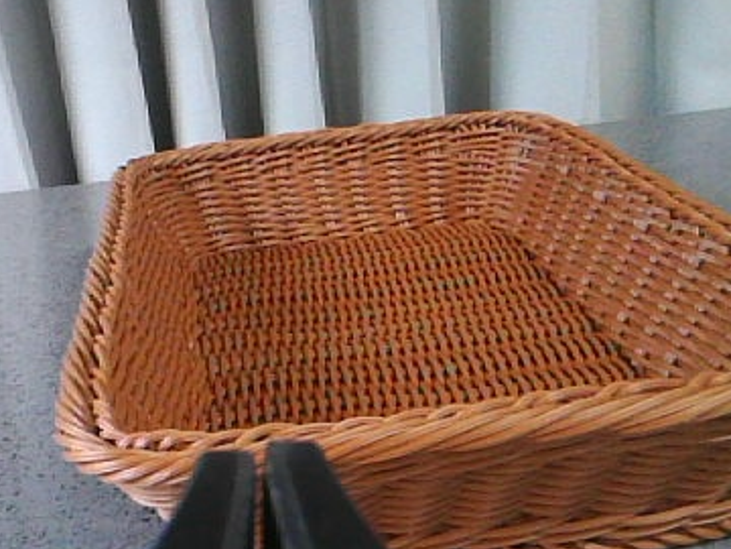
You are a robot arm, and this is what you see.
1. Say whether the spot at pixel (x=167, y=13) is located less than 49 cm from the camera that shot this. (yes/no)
No.
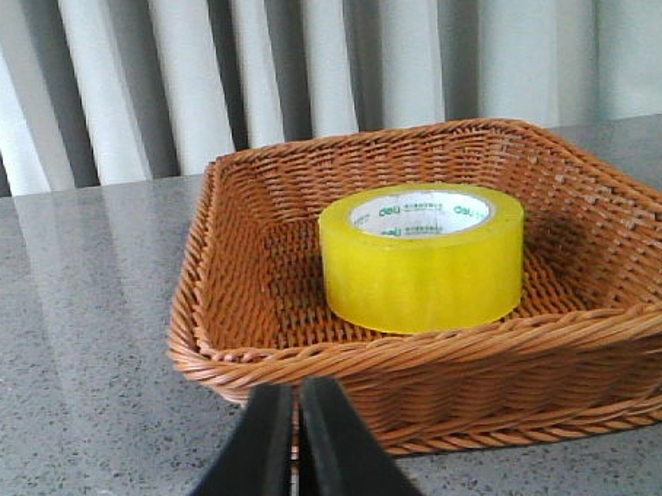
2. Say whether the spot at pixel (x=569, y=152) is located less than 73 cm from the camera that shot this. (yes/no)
Yes.
